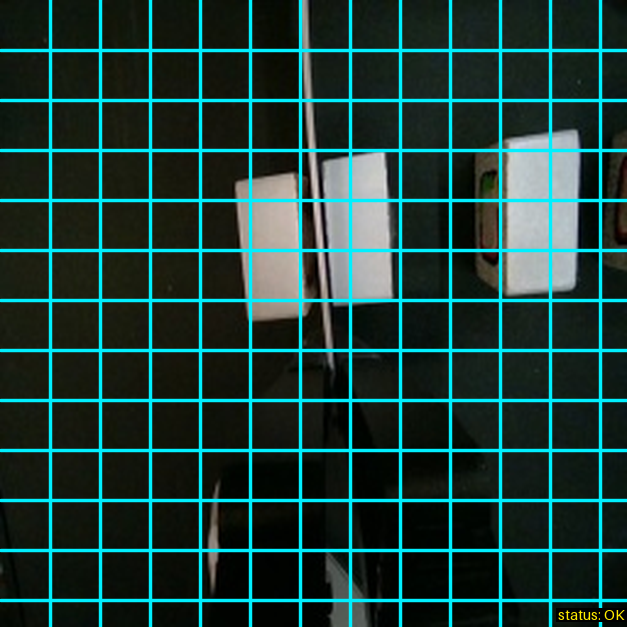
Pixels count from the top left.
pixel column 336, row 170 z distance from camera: 5.0 inches.
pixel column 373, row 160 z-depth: 4.9 inches.
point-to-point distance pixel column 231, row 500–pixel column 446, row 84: 6.0 inches.
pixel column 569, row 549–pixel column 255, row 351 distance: 6.6 inches.
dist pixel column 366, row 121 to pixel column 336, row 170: 2.1 inches.
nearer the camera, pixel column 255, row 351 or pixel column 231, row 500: Pixel column 231, row 500.
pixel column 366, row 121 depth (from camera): 6.7 inches.
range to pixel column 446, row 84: 6.4 inches.
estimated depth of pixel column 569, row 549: 7.2 inches.
